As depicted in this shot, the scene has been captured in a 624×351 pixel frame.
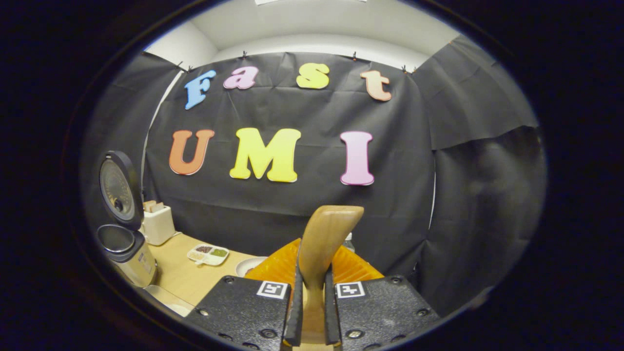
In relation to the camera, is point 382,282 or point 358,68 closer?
point 382,282

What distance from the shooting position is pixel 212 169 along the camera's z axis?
2.209 feet

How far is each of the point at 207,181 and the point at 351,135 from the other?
0.776 metres

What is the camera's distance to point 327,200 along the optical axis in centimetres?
71.9

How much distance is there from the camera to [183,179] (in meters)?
0.597

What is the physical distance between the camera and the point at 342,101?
30.47 inches

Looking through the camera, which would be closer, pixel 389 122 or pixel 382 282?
pixel 382 282

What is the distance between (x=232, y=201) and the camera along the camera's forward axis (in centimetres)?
69.7

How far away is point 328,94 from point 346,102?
0.118 metres

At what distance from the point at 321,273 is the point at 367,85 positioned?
3.508ft

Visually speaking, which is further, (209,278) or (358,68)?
(358,68)

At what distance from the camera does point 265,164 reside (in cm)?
74.9

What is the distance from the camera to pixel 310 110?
778 millimetres

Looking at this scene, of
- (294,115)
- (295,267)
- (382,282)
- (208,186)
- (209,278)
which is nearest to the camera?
(382,282)

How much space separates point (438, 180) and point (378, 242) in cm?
49.7

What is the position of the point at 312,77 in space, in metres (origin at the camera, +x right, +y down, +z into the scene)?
(0.000, -0.716, 0.776)

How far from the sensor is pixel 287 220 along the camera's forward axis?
0.712m

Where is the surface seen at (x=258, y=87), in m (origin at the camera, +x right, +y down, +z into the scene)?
(-0.324, -0.623, 0.743)

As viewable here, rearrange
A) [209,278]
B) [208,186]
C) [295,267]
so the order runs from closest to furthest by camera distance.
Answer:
[295,267] → [209,278] → [208,186]

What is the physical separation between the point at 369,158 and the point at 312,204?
1.226 ft

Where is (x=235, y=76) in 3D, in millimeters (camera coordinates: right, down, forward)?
(-505, -760, 712)

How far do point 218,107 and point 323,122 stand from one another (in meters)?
0.617

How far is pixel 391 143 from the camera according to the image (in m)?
0.730
